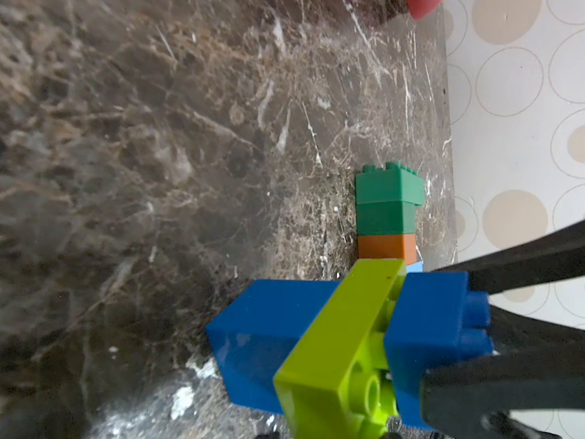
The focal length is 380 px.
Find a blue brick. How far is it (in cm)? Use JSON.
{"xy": [440, 317], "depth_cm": 10.2}
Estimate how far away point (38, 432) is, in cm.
8.3
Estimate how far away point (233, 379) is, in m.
0.131
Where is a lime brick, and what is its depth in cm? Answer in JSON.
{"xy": [332, 385], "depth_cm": 8.9}
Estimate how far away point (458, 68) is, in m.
0.675
